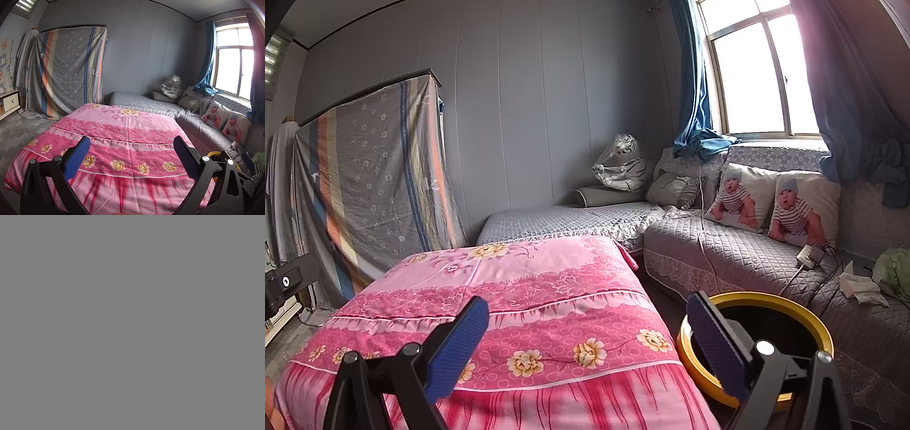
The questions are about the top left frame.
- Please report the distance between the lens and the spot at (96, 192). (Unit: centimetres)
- 16.9 cm.
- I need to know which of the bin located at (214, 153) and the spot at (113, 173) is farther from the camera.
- The bin located at (214, 153).
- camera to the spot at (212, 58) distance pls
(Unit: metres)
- 1.472 m.
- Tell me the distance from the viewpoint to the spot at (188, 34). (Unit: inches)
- 75.5 in.
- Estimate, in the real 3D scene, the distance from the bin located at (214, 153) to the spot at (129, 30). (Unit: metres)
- 2.358 m.
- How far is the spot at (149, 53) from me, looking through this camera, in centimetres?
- 197.3 cm.
